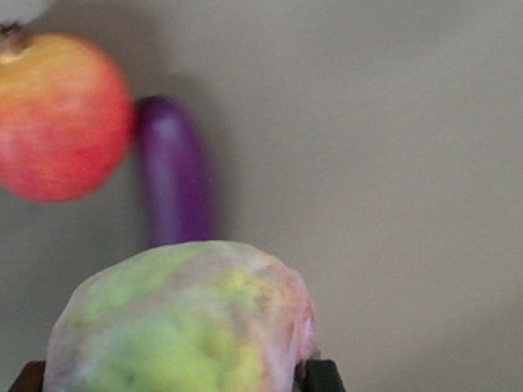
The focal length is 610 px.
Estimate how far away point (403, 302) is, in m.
0.415
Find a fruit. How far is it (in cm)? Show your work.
Location: (49, 109)
Endpoints: (15, 193), (83, 40)
Size in pixels = sqrt((83 - 15)^2 + (193 - 40)^2) = 167 px
Physical size ≈ 7.5 cm
Depth = focal length * physical size / size in pixels = 610 * 7.5 / 167 = 27.4 cm
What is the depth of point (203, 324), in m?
0.129
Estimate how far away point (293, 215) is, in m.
0.374
